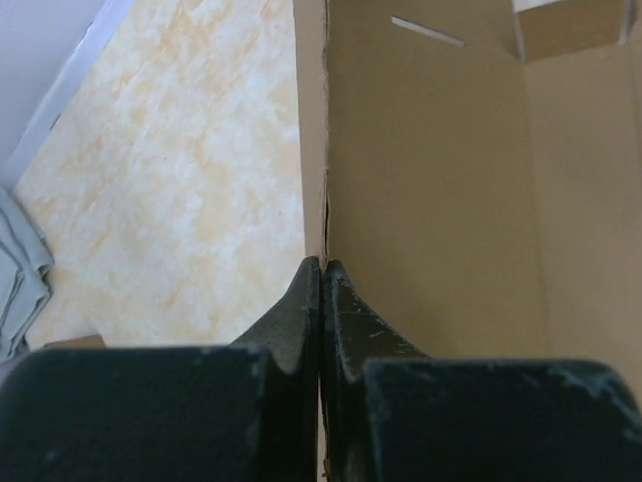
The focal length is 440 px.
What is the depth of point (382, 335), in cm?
8.5
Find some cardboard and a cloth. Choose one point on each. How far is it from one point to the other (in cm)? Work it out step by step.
Cardboard: at (559, 187), depth ≈ 25.5 cm
Cloth: at (7, 256), depth ≈ 53.0 cm
Offset across the image ≈ 53.5 cm
Depth offset = 53.0 − 25.5 = 27.5 cm
Distance = √(offset across the image² + depth offset²) = √(53.5² + 27.5²) = 60.2 cm
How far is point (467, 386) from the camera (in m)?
0.032
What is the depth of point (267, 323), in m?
0.092
